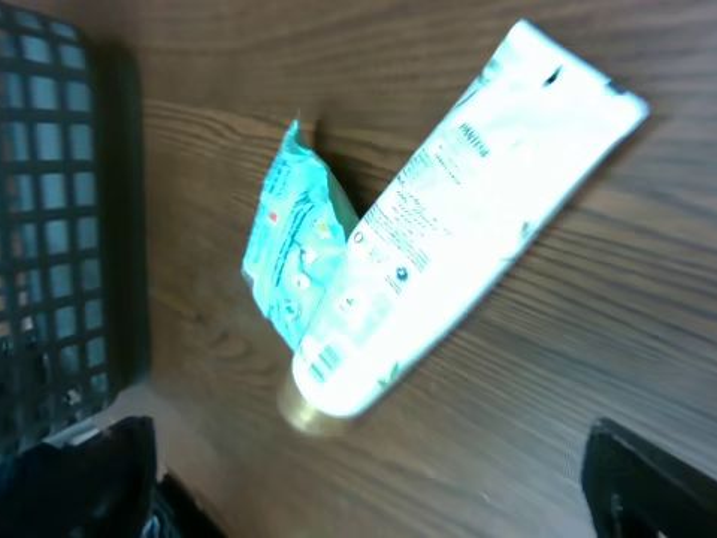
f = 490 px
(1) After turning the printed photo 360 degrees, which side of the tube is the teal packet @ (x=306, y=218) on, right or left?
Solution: left
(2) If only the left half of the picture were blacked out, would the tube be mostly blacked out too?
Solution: no
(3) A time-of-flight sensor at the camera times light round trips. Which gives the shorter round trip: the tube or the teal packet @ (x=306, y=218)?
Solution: the tube
